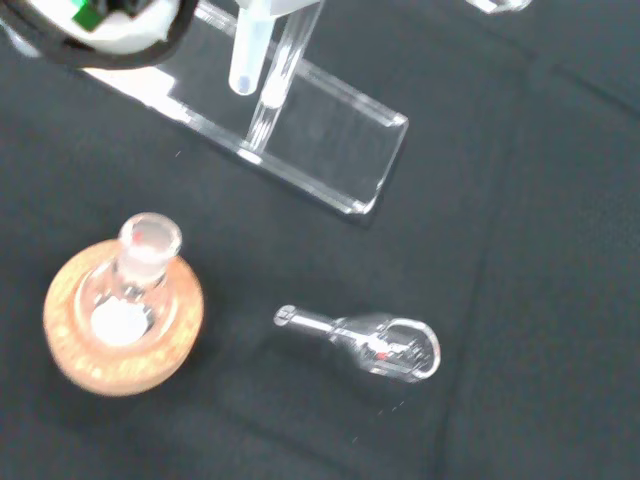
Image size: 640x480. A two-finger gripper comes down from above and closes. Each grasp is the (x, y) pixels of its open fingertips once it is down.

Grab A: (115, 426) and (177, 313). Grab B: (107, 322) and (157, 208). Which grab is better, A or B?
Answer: B

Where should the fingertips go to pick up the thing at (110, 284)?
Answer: [[97, 241], [192, 249]]

